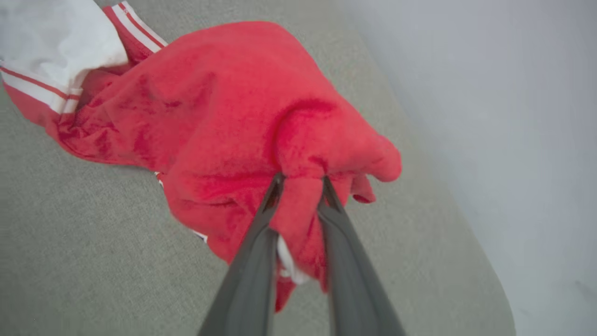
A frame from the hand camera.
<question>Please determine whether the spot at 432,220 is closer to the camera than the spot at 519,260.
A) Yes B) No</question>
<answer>A</answer>
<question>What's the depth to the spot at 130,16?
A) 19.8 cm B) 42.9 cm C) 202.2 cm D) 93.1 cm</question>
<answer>A</answer>
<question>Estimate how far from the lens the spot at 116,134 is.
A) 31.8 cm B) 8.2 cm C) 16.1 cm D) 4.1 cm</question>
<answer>C</answer>
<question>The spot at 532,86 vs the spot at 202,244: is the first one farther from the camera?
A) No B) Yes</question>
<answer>B</answer>
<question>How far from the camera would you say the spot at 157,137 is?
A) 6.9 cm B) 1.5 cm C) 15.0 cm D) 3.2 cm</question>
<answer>C</answer>
